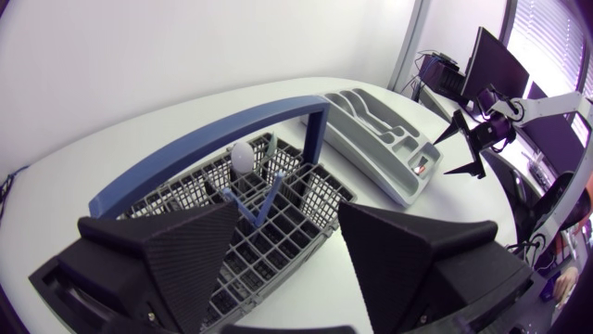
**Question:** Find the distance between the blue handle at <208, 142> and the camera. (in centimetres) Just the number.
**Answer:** 11.0

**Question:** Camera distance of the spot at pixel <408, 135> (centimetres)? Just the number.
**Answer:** 49.3

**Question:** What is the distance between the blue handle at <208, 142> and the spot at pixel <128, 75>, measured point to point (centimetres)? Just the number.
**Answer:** 49.8

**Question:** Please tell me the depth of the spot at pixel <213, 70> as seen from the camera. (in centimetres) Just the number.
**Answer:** 55.9

